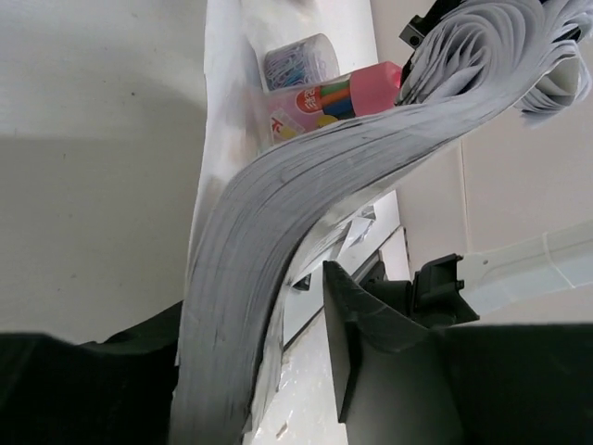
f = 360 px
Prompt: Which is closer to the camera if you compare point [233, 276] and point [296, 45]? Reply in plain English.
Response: Comparing point [233, 276] and point [296, 45], the smaller distance from the camera belongs to point [233, 276].

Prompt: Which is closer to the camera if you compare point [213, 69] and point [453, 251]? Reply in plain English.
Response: Comparing point [213, 69] and point [453, 251], the smaller distance from the camera belongs to point [213, 69].

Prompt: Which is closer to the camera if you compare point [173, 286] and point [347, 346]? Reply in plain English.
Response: Comparing point [173, 286] and point [347, 346], the smaller distance from the camera belongs to point [347, 346].

